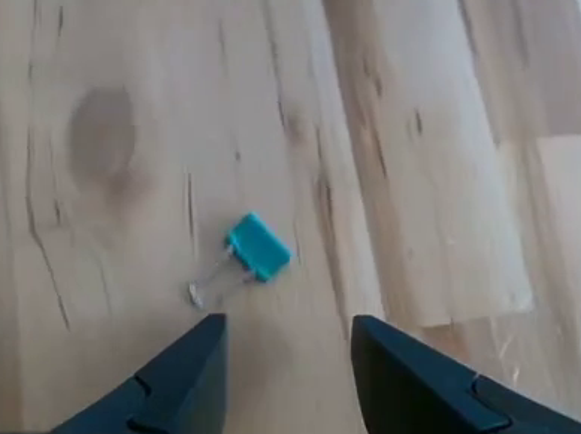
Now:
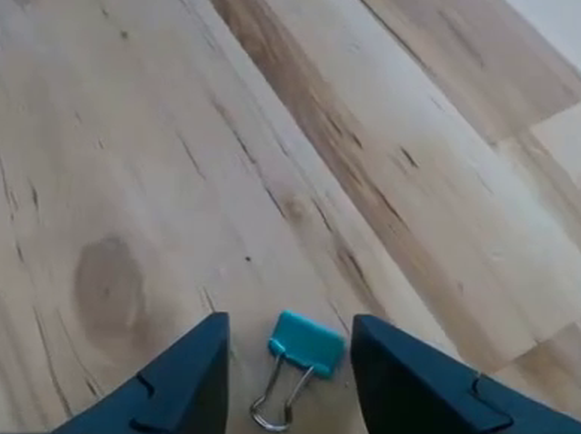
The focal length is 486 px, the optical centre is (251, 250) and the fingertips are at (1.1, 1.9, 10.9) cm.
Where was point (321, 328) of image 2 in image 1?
[277, 240]
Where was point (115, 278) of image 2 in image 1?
[112, 128]
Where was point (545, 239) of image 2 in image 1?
[500, 241]
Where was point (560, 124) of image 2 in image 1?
[565, 146]
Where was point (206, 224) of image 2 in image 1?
[211, 110]
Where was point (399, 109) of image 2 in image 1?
[430, 73]
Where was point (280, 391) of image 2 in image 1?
[221, 279]
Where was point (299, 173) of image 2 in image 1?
[314, 96]
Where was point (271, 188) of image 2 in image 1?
[283, 99]
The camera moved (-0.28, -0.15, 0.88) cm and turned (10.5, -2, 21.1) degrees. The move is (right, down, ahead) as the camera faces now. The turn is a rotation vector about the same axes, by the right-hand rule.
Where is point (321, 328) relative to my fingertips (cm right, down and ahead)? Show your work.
Match in image 1: (277, 240)
Lens distortion: small
Corrected for the turn = (277, 240) rotated by (-10.5, 2, -21.1) degrees = (305, 316)
Disparity in x = 305 - 321 = -16 px
Pixels from centre = 305 - 251 = 54 px
Depth = (focal length × move right - pixels from centre × move ahead) / disparity = (486 × (-0.28) - 54 × 0.88) / (-16) = (-136.08 - 47.52) / (-16) = -183.6 / (-16) = 11.5 cm
Right of the camera = (x - centre x) × depth / focal length = (321 - 251) × 11.5 / 486 = 1.7 cm
Down from the camera = (y - centre y) × depth / focal length = (328 - 250) × 11.5 / 486 = 1.8 cm
Offset = (right, down, depth) - fingertips = (1.7, 1.8, 11.5) - (1.1, 1.9, 10.9) = (0.6, -0.1, 0.6) cm
Between the fingers? maybe
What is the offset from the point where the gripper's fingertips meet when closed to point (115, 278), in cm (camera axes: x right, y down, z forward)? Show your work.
Match in image 1: (112, 128)
Lens distortion: small
Corrected for the turn = (112, 128) rotated by (-10.5, 2, -21.1) degrees = (115, 271)
Disparity in y = 271 - 278 = -7 px, too small to triangulate
Depth ≈ 11.8 cm
Right of the camera = (x - centre x) × depth / focal length = (115 - 251) × 11.8 / 486 = -3.3 cm
Down from the camera = (y - centre y) × depth / focal length = (278 - 250) × 11.8 / 486 = 0.7 cm
Offset = (right, down, depth) - fingertips = (-3.3, 0.7, 11.8) - (1.1, 1.9, 10.9) = (-4.4, -1.2, 0.9) cm
Between the fingers? maybe
